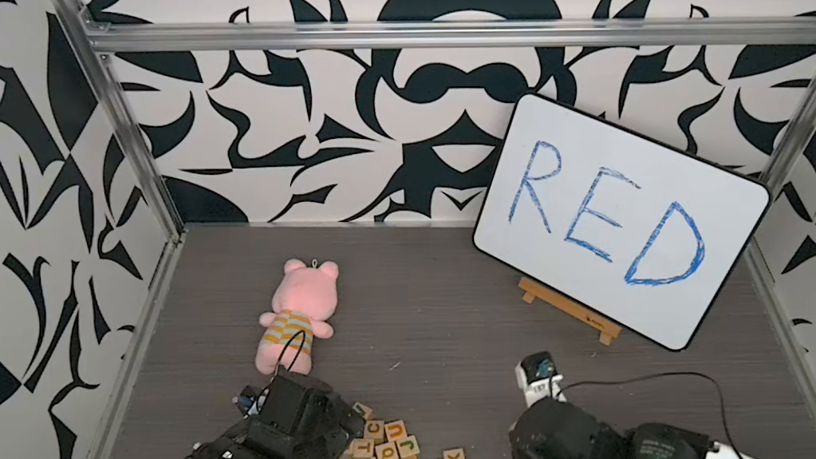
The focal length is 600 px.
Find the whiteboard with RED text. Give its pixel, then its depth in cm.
(645, 234), 95.1 cm
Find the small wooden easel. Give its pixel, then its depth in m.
(609, 329), 1.019 m
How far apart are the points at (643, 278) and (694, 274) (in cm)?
7.7
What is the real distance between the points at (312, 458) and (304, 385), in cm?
10.6
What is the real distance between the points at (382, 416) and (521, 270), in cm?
36.0
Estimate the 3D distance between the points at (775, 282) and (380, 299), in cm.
78.4
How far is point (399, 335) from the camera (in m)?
1.06
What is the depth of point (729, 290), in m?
0.92
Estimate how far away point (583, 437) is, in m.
0.55
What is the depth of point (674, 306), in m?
0.94
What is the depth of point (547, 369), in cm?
65.3
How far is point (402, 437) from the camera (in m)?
0.92
